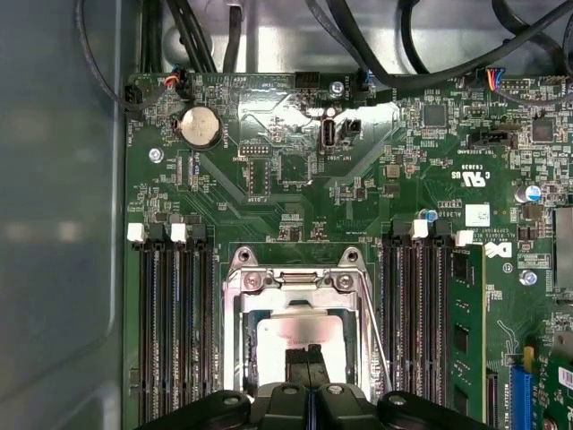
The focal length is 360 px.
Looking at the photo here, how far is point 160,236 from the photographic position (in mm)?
167

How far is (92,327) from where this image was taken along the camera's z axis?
0.159 metres

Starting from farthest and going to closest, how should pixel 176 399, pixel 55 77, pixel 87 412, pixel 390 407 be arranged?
pixel 176 399 > pixel 87 412 > pixel 55 77 > pixel 390 407

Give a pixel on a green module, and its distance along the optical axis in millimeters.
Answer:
[466,339], 163 millimeters

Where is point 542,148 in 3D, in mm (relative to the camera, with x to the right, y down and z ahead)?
(137, -37, 187)

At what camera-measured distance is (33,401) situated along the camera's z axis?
0.399 feet

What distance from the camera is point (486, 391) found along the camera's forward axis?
0.569 feet

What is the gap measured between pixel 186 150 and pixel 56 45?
0.070m

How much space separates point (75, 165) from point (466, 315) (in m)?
0.184

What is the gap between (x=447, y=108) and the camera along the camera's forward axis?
18.7 centimetres

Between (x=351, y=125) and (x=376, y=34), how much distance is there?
66mm

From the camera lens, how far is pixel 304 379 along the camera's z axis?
0.124 m

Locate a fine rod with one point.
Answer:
(380, 345)

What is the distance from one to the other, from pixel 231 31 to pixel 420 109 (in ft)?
0.377

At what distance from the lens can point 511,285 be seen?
0.185 meters

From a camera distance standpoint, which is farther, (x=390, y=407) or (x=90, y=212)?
(x=90, y=212)

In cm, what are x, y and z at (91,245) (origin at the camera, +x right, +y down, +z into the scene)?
(-8.7, 1.2, 15.9)

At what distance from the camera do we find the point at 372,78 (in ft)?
0.613

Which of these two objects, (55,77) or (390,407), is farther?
(55,77)

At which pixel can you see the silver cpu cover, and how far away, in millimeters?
[245,345], 181 millimeters
